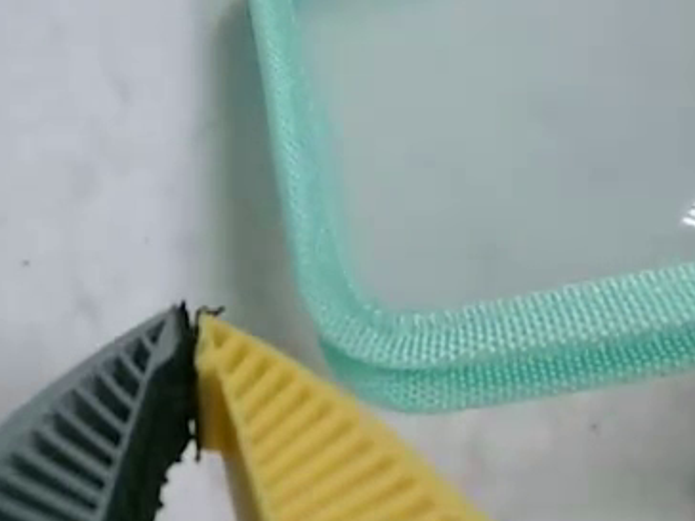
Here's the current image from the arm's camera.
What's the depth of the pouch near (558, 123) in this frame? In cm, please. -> 21.7 centimetres.
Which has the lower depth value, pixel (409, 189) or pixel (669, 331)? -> Pixel (669, 331).
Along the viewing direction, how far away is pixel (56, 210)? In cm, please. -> 21.8 centimetres.
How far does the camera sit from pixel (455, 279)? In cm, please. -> 20.4 centimetres.
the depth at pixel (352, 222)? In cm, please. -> 21.1 centimetres.
